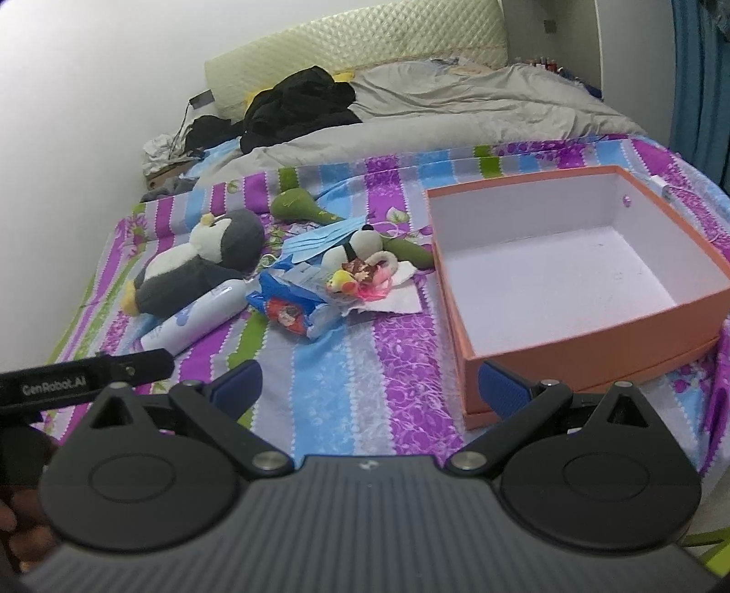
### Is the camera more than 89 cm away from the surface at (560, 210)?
No

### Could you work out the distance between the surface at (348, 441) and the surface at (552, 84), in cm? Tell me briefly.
approx 130.8 cm

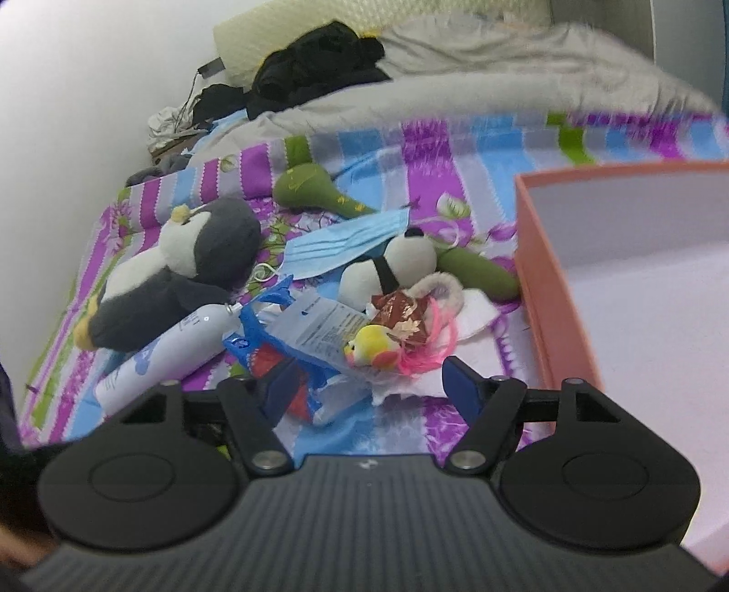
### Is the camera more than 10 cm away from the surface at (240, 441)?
No

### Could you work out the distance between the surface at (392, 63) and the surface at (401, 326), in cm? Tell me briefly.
approx 87.3 cm

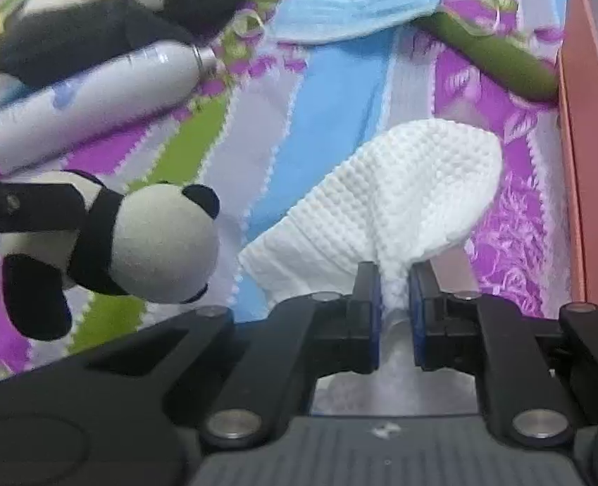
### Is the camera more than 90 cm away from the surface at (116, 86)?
No

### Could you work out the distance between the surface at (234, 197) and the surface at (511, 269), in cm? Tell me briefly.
approx 20.0 cm

